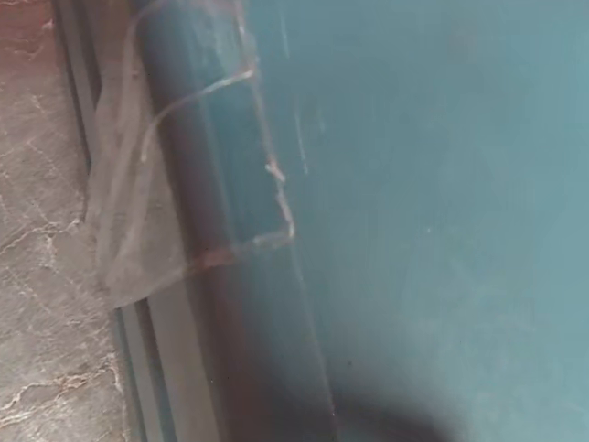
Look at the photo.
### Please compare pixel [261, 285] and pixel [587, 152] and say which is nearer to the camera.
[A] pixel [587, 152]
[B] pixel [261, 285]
[B] pixel [261, 285]

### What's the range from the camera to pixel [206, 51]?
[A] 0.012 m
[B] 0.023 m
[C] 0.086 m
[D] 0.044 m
[C] 0.086 m

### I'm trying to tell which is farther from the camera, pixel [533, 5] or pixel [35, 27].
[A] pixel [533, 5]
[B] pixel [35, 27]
[B] pixel [35, 27]

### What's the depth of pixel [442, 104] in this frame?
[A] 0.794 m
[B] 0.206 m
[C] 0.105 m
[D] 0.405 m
[C] 0.105 m

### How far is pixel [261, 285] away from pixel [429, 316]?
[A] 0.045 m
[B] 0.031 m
[B] 0.031 m

